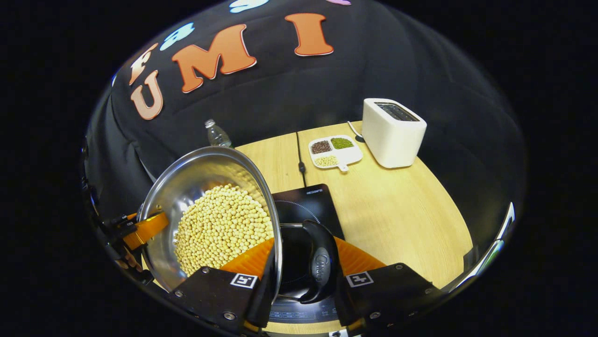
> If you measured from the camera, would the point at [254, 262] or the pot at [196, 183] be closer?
point at [254, 262]
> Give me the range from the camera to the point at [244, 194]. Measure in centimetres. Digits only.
20.2
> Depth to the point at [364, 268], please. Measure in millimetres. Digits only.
75
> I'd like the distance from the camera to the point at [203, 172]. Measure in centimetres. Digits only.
20.7
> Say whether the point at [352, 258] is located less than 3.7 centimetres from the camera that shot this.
no
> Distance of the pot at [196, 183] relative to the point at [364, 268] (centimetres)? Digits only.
25.9
